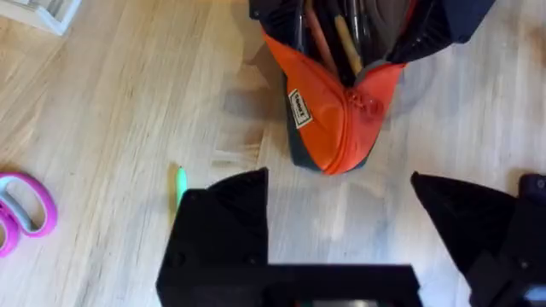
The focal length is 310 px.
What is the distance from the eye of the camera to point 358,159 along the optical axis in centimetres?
29.1

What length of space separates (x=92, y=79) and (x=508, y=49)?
1.597 ft

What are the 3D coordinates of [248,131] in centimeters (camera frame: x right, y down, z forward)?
(-2.4, -2.7, 33.7)

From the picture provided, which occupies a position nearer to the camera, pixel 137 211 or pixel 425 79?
pixel 137 211

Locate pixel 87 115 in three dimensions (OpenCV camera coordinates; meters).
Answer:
(-0.194, -0.044, 0.329)

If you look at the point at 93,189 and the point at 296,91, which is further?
the point at 93,189

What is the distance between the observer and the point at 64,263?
303 mm

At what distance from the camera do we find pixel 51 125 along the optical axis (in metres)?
0.326

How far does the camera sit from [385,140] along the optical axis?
1.136 ft

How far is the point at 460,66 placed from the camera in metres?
0.369

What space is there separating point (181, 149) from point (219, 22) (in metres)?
0.154

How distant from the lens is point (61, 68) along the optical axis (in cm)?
33.7

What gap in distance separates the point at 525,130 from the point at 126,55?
46.4cm

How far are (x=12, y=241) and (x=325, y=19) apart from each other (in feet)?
1.264

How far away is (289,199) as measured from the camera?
0.327 m

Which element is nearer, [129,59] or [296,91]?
[296,91]

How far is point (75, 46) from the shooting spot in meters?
0.342

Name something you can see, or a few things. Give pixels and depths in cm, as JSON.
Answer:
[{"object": "bag", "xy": [336, 128], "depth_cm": 27.4}]
